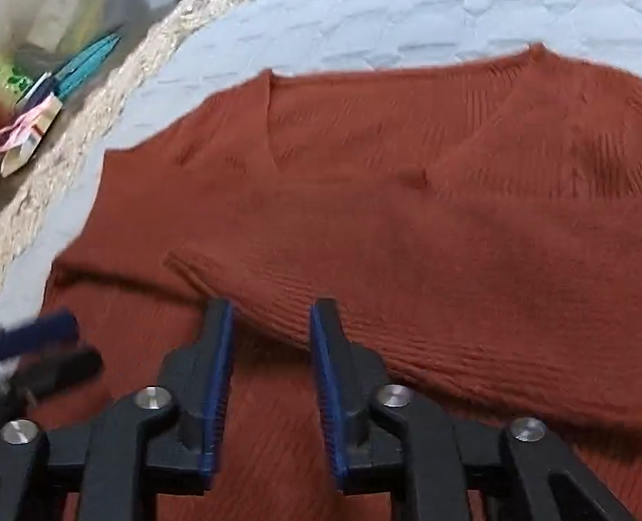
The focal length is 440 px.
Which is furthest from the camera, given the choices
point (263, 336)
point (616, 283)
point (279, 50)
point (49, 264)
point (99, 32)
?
point (99, 32)

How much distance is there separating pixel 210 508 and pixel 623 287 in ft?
0.543

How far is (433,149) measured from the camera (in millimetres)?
202

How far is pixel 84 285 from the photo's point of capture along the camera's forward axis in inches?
9.63

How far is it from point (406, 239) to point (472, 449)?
0.372 feet

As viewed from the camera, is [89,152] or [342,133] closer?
[342,133]

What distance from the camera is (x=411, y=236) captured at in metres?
0.180

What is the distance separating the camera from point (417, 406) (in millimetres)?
82

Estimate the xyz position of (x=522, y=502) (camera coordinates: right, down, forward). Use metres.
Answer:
(0.035, 0.042, 0.061)

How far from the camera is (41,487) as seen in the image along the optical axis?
58 mm

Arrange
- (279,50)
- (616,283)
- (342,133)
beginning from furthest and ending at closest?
(279,50), (342,133), (616,283)

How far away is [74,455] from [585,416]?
0.445ft

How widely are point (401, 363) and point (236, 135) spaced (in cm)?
18.4

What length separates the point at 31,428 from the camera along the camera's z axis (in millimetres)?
65

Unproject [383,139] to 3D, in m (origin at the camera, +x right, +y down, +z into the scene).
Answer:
(0.033, -0.062, 0.221)

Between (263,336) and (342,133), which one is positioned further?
(342,133)

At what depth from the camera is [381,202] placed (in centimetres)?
19.7

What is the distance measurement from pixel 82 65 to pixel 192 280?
2.176 ft

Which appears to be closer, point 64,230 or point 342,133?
point 342,133

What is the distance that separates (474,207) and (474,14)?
0.175m

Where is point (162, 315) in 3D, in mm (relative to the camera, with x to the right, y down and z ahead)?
(-77, 28, 208)

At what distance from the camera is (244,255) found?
0.663ft

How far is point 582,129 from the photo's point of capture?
0.549ft
